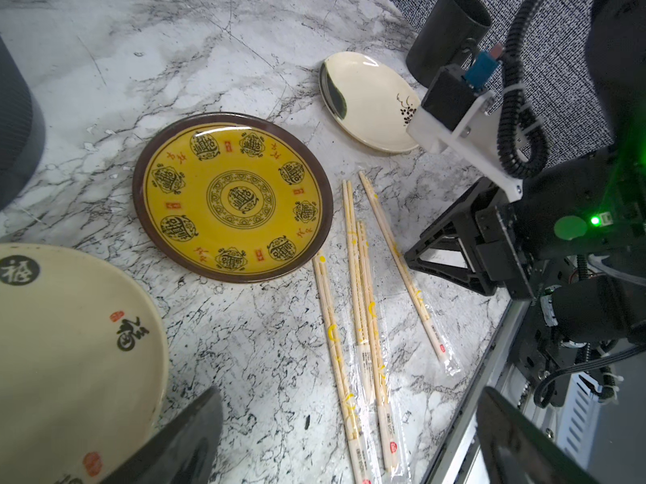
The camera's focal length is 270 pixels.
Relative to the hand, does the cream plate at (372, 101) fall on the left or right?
Right.

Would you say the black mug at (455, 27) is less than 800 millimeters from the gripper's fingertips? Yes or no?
Yes.

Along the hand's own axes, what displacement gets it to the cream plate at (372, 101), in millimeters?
Right: 36 millimeters, up: 86 millimeters and forward: 324 millimeters.

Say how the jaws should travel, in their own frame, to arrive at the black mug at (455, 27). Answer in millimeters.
Right: 145 millimeters, up: 168 millimeters and forward: 374 millimeters.

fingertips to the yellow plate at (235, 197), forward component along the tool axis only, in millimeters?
Roughly 154 millimeters.

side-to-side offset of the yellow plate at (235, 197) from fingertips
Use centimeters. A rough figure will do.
Left: 9 centimeters.

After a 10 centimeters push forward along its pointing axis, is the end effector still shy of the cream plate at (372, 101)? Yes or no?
Yes.

